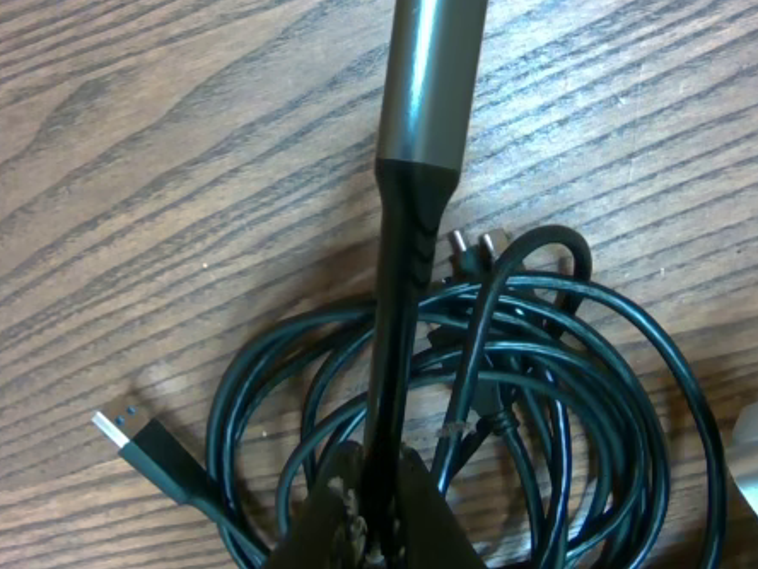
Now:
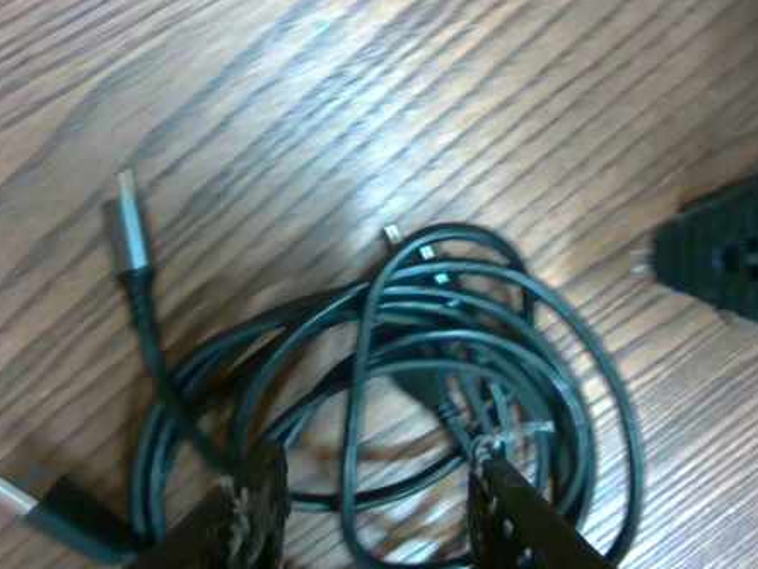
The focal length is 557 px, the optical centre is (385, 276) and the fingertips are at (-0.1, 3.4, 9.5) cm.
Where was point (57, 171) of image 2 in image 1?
[274, 67]
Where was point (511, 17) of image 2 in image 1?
out of view
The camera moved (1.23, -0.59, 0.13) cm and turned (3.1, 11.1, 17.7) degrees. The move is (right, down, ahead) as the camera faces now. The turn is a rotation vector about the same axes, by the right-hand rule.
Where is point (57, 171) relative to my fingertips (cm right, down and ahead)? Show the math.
Same point in image 1: (274, 67)
Lens distortion: small
With the camera's turn undone = (274, 67) rotated by (-3.1, -11.1, -17.7) degrees = (102, 150)
Shift in x = 102 - 57 = 45 px
Pixels from centre = 102 - 385 = -283 px
Depth = (focal length * move right - pixels from centre * move ahead) / shift = (557 * 1.23 - (-283) * 0.13) / 45 = (685.11 - (-36.79)) / 45 = 721.9 / 45 = 16.0 cm
Right of the camera = (x - centre x) * depth / focal length = (57 - 385) * 16.0 / 557 = -9.4 cm
Down from the camera = (y - centre y) * depth / focal length = (171 - 276) * 16.0 / 557 = -3.0 cm
Offset = (right, down, depth) - fingertips = (-9.4, -3.0, 16.0) - (-0.1, 3.4, 9.5) = (-9.3, -6.4, 6.5) cm
Would closing now pinch that exact spot? no
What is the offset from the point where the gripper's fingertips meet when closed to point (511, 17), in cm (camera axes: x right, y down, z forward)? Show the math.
Same point in image 1: out of view, so can't triangulate
Depth ≈ 17.3 cm
Right of the camera = (x - centre x) * depth / focal length = (511 - 385) * 17.3 / 557 = 3.9 cm
Down from the camera = (y - centre y) * depth / focal length = (17 - 276) * 17.3 / 557 = -8.0 cm
Offset = (right, down, depth) - fingertips = (3.9, -8.0, 17.3) - (-0.1, 3.4, 9.5) = (4.0, -11.4, 7.8) cm
Would closing now pinch that exact spot? no
